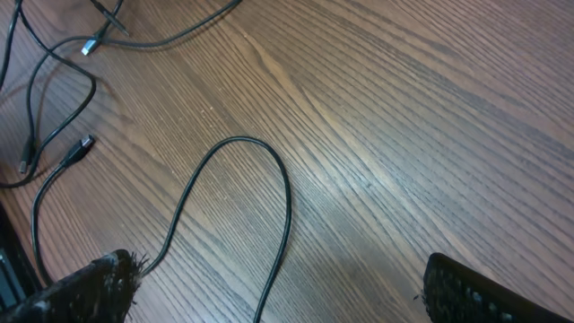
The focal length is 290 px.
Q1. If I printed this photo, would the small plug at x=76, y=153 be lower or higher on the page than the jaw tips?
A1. Higher

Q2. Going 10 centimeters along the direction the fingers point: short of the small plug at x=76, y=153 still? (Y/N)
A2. Y

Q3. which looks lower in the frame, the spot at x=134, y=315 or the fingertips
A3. The spot at x=134, y=315

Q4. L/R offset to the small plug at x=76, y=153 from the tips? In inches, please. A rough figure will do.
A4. Left: 10 inches

